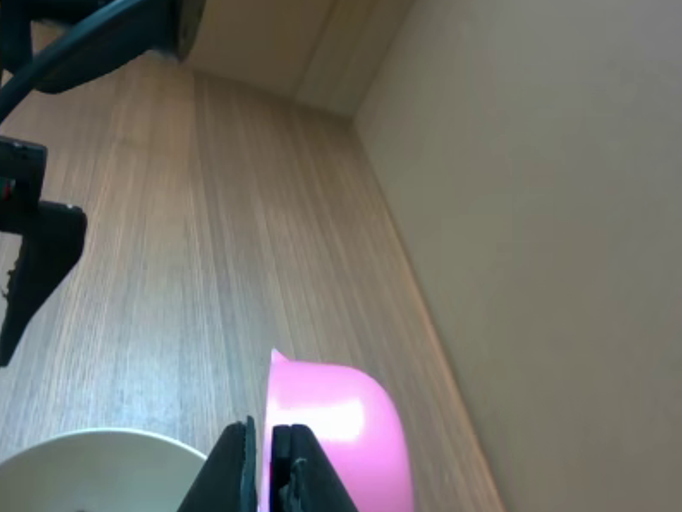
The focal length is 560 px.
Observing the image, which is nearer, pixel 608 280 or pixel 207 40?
pixel 608 280

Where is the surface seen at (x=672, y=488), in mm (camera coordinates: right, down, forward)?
(207, 147, 379)

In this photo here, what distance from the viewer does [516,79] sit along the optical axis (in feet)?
1.941

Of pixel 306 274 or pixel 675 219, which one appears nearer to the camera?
pixel 675 219

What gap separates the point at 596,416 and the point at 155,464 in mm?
320

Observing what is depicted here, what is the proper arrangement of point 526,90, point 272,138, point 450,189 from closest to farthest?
point 526,90
point 450,189
point 272,138

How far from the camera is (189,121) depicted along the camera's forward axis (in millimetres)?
714

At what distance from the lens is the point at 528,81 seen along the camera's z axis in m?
0.576

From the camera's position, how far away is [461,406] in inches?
21.56

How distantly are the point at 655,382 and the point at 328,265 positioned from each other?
321 mm

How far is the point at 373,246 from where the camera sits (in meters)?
0.683

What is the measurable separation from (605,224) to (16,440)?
457mm

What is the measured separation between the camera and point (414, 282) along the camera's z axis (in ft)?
2.181

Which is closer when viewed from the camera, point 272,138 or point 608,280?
point 608,280

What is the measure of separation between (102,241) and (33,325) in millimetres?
116

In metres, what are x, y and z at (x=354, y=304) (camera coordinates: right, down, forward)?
(0.012, 0.051, 0.589)

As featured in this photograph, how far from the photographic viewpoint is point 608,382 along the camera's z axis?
1.419ft

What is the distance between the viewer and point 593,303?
0.458 metres

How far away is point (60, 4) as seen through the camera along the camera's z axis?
179 millimetres

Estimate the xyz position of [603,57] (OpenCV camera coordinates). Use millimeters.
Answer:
(220, -168, 497)

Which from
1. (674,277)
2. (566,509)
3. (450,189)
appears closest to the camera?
(674,277)

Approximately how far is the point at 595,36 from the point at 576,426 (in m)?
0.328

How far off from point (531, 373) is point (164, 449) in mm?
331
